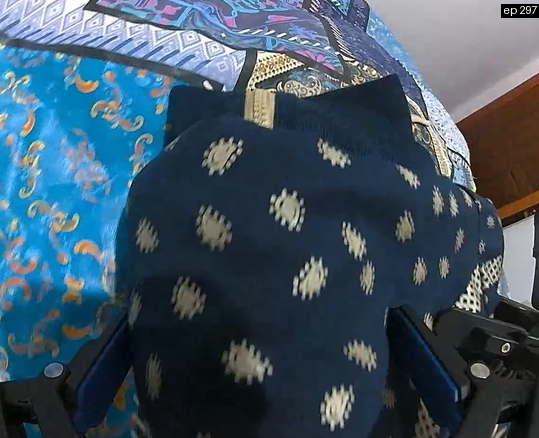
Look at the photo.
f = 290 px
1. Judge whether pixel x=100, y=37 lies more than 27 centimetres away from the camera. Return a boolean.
False
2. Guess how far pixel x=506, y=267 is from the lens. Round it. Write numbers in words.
Ninety-nine centimetres.
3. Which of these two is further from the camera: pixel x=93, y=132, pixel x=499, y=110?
Pixel x=499, y=110.
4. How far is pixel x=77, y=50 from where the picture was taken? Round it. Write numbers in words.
Twelve centimetres.
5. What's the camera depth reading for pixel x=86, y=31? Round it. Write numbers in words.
Thirteen centimetres.
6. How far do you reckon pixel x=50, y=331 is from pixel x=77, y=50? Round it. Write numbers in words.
Sixteen centimetres.
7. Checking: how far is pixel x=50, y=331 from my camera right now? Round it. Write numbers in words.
Eleven centimetres.
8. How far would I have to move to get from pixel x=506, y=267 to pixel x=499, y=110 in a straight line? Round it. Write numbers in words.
One hundred thirty-one centimetres.
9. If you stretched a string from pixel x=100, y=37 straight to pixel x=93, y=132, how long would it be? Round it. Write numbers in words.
Seven centimetres.
